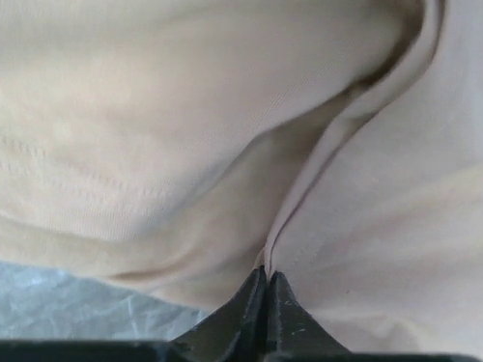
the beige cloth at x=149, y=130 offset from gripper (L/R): Left 3.5 centimetres.
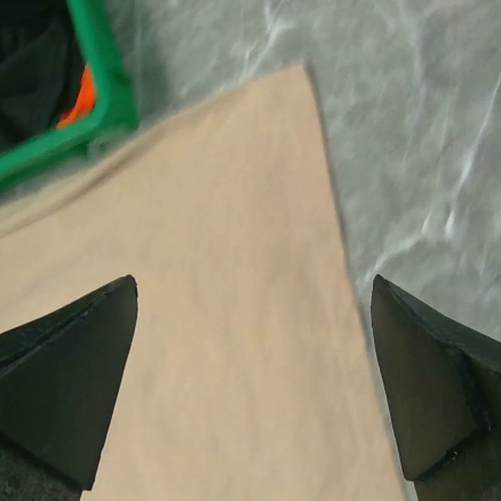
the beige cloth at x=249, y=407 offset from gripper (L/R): Left 0.9 centimetres.
